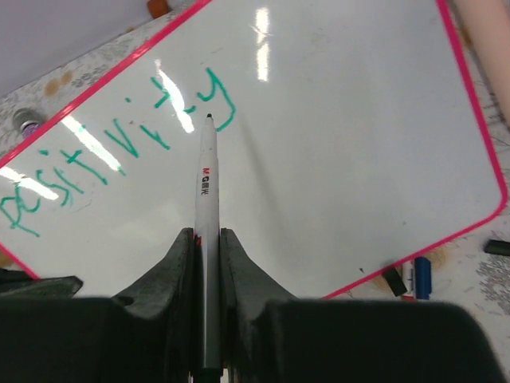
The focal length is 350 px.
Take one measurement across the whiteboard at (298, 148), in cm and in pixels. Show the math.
Physical size ≈ 39.6 cm
Opposite edges: (16, 148), (492, 148)
Size in the image = 492 - 16 = 476 px
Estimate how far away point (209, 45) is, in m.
0.254
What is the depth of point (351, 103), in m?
0.269
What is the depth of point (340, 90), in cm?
26.6
